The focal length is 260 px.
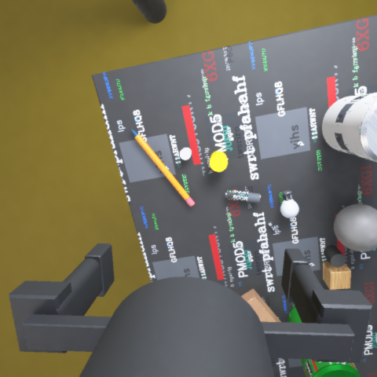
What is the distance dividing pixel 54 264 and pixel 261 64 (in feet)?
4.33

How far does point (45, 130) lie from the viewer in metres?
1.12

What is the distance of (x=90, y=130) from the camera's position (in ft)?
3.62

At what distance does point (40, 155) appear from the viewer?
3.800 ft

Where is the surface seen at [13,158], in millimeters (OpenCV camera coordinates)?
(-733, -125, 1175)

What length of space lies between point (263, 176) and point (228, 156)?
0.198 feet

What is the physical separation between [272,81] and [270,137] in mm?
75

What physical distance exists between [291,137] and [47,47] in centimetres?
105.9

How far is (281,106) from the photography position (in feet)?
1.15

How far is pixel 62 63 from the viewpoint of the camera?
104.4cm

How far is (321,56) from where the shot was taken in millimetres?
327

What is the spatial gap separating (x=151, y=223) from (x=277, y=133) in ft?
0.77

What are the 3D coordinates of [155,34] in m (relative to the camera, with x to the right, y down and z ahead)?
(-0.120, -0.570, 0.977)

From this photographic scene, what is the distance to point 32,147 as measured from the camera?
3.778ft

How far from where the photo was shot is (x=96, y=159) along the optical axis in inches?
44.72

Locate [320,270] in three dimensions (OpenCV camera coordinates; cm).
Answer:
(21.8, 13.5, 41.0)

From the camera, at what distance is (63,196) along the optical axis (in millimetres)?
1200
